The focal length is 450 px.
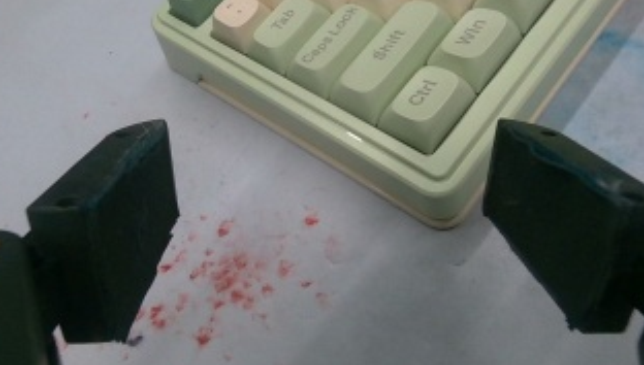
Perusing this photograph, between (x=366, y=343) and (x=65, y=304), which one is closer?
(x=65, y=304)

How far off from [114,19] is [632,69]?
239 mm

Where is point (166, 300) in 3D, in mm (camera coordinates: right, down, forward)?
(-53, 40, 151)

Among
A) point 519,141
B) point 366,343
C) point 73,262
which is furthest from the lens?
point 366,343

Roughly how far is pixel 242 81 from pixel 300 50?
22 mm

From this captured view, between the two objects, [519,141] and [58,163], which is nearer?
[519,141]

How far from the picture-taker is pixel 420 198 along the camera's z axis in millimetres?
124

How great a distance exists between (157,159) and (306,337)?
68mm

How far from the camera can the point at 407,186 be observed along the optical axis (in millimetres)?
123

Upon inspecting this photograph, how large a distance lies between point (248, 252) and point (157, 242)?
0.182ft

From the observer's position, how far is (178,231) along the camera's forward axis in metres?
0.16

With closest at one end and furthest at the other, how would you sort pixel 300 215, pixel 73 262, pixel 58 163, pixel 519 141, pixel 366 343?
pixel 73 262, pixel 519 141, pixel 366 343, pixel 300 215, pixel 58 163

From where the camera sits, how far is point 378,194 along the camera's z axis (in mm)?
144

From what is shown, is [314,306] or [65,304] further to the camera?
[314,306]

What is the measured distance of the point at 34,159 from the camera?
0.21 m

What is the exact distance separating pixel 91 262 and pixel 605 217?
8.5 cm

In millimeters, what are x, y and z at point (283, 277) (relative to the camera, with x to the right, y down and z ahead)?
(-12, 30, 142)

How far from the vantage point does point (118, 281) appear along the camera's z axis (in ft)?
0.26

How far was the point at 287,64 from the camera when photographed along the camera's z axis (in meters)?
0.15

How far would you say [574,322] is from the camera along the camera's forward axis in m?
0.08

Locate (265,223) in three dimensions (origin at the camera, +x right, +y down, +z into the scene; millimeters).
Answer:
(-19, 14, 153)

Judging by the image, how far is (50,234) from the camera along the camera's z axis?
0.230 feet

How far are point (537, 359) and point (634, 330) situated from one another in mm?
23
